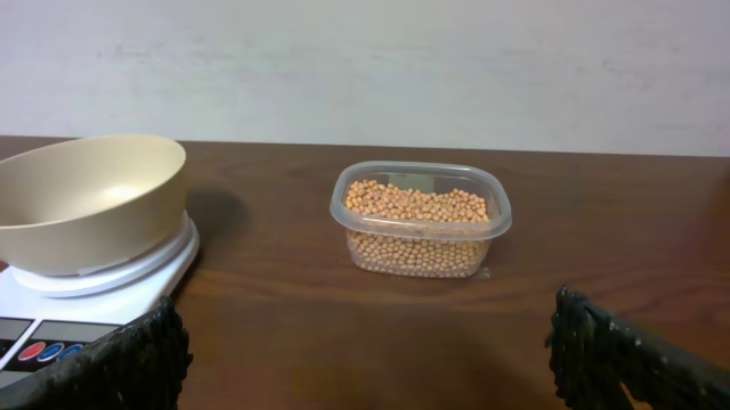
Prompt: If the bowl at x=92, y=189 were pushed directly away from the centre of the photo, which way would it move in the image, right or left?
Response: Left

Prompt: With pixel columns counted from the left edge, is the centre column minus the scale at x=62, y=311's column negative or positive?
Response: Positive

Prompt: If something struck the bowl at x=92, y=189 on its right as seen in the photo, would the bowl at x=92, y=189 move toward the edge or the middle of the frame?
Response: The edge

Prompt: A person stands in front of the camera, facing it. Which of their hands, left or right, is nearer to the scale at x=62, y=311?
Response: Right

